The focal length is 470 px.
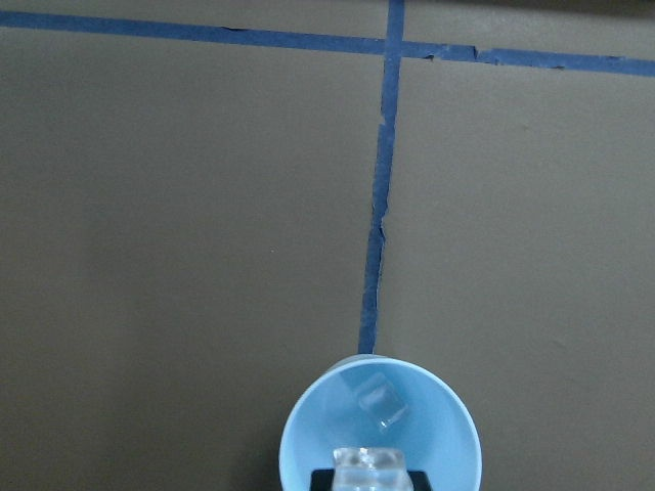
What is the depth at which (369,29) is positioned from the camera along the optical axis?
280 mm

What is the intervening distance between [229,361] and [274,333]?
30 mm

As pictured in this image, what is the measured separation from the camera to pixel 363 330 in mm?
266

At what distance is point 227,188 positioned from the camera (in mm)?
274

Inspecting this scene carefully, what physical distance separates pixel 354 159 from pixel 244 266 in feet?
0.291

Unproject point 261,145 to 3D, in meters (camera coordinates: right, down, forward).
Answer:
(-0.039, -0.057, 0.275)

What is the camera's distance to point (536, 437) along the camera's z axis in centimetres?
25.9

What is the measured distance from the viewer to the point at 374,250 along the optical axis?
26.9 cm

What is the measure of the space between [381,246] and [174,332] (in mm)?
127

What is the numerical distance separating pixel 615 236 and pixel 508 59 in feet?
0.390

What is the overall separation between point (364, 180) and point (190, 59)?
0.413 ft

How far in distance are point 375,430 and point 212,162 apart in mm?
176

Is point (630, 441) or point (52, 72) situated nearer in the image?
point (630, 441)

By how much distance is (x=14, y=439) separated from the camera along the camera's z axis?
264 mm

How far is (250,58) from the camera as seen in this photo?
0.280 metres

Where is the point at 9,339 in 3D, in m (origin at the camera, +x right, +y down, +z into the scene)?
(-0.182, 0.054, 0.269)

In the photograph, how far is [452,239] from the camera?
26.9 centimetres

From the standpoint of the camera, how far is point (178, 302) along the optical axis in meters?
0.269

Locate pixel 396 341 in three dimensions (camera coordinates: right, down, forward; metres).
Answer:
(0.038, 0.055, 0.265)
